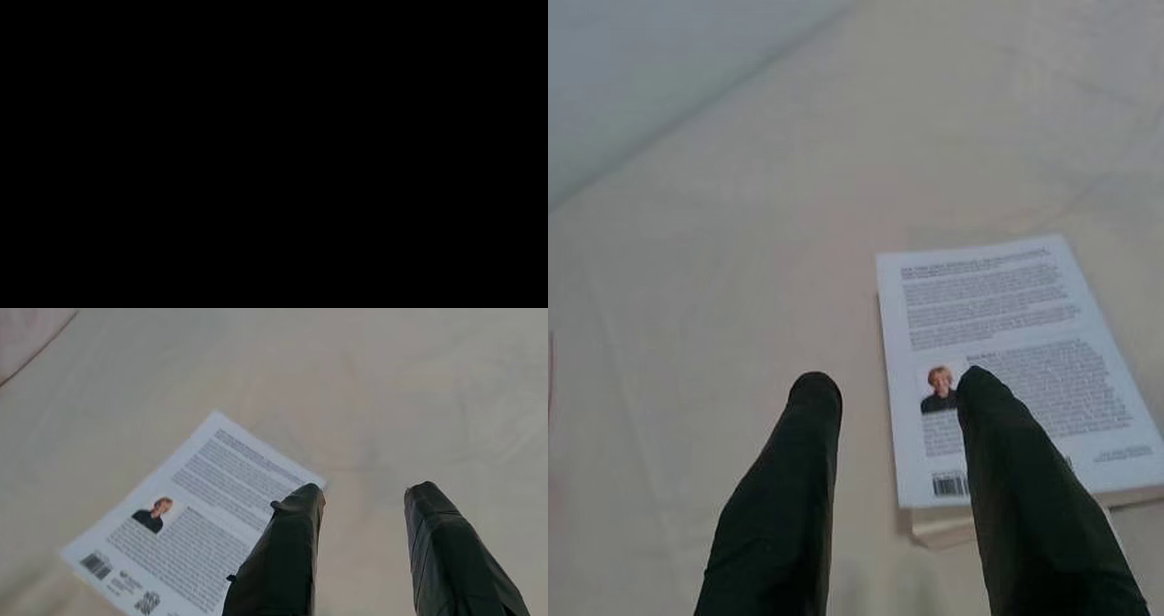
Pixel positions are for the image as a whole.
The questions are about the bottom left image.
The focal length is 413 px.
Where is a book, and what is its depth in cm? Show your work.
Position in the image: (193, 531)
Endpoints: (125, 614), (252, 435)
Span in the image = √((252 − 125)² + (614 − 435)²) = 219 px
True span ≈ 20.0 cm
Distance from the camera = focal length × true span ÷ span in the image = 413 × 20.0 ÷ 219 = 37.7 cm
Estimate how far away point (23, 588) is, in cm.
37.7
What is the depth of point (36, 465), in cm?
47.8
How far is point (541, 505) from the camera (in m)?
0.384
